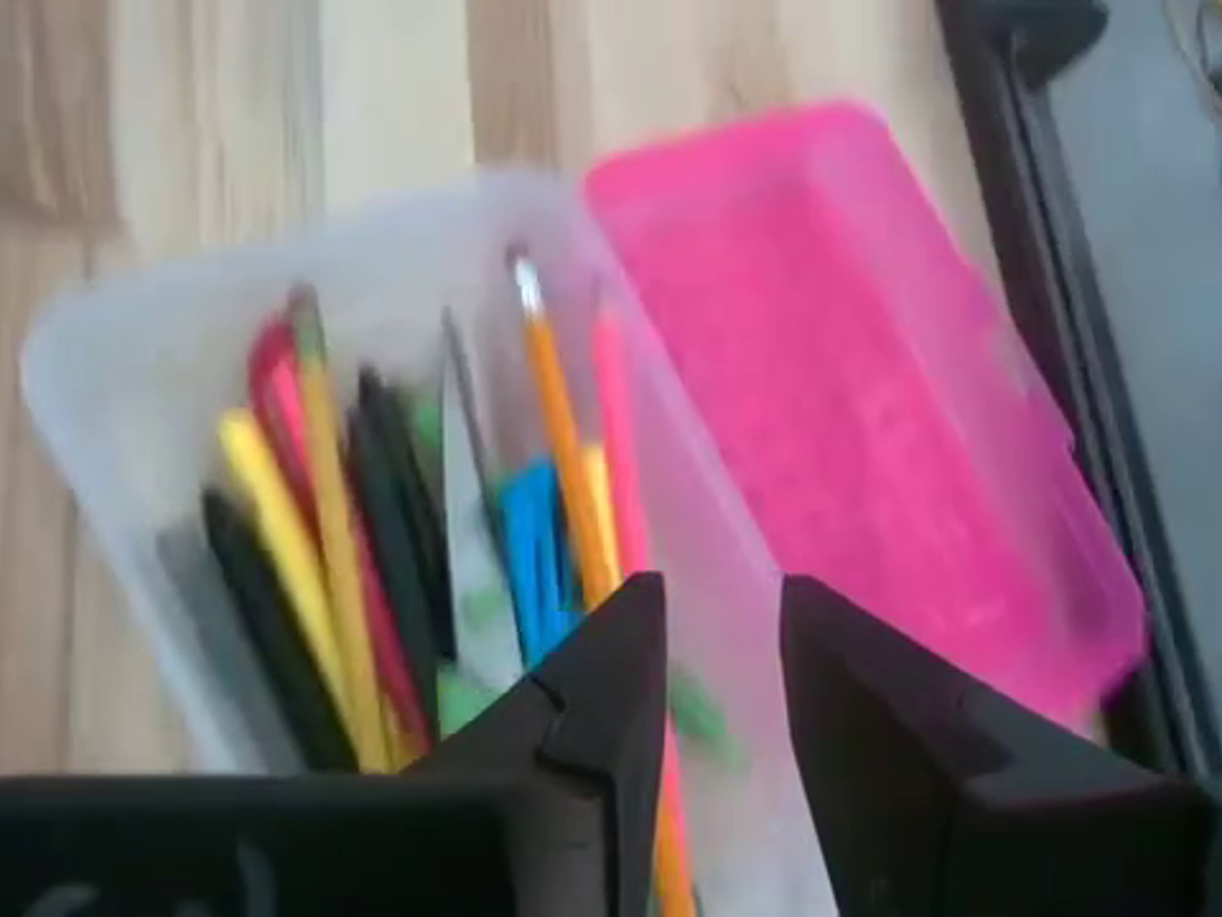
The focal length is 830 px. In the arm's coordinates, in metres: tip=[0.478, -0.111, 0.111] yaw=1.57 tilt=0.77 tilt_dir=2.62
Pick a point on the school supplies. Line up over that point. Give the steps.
School supplies: pixel (390, 566)
Spot straight below the gripper: (513, 645)
Error right in the image ≈ -0.028 m
Error up in the image ≈ 0.017 m
Image right, in the arm's axes = (cos(yaw), sin(yaw)) = (cos(1.57), sin(1.57)) = (0.001, 1.000)
Image up, in the arm's axes = (-sin(yaw), cos(yaw)) = (-1.000, 0.001)
Move = error right · image right + error up · image up = -0.028 · (0.001, 1.000) + 0.017 · (-1.000, 0.001) = (-0.017, -0.028) m
New position = tip + move = (0.478, -0.111) + (-0.017, -0.028) = (0.461, -0.139) m
Distance to move = √((-0.017)² + (-0.028)²) = 0.033 m
Already lined up (within 0.02 m)? 0.033 ≥ 0.02, so no
